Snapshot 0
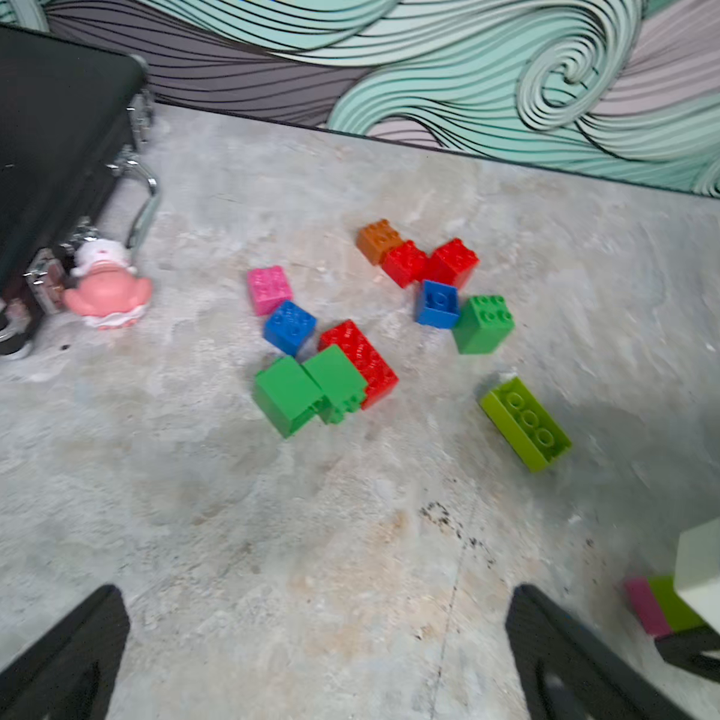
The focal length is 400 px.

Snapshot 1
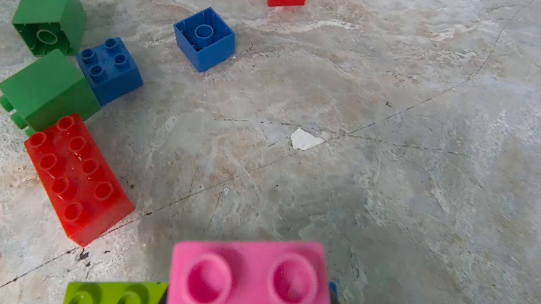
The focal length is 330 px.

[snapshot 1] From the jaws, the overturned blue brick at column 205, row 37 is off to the left as seen in the photo.
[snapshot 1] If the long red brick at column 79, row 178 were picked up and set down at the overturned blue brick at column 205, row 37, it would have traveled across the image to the right.
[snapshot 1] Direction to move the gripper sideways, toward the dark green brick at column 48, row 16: left.
